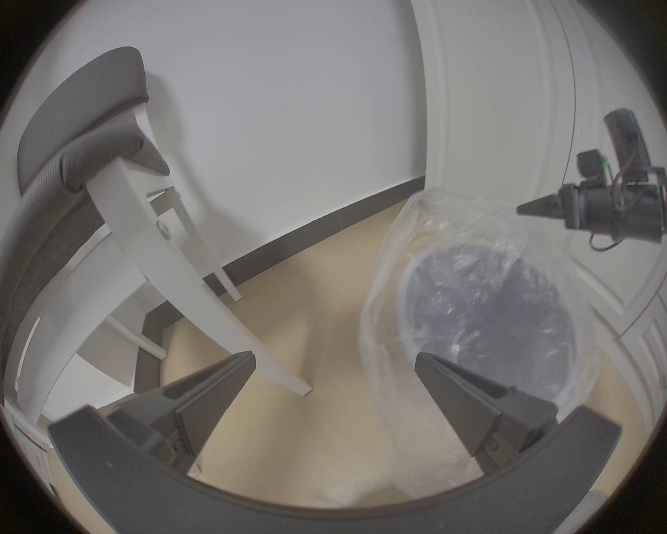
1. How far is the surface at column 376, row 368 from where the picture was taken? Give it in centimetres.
33.6 cm
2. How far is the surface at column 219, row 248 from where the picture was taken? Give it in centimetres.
50.5 cm
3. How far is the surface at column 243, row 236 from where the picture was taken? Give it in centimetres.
53.1 cm
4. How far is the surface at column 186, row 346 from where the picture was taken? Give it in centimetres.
43.2 cm
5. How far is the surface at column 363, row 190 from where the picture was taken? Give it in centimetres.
68.5 cm
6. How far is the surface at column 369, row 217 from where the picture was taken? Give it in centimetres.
76.9 cm
